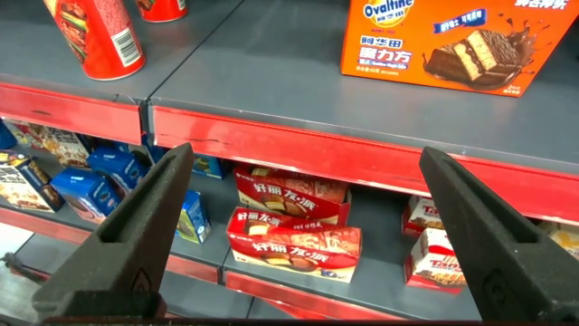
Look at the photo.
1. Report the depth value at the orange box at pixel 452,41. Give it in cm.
26.7
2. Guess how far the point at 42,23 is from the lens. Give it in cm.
42.5
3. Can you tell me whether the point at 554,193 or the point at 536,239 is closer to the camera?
point at 536,239
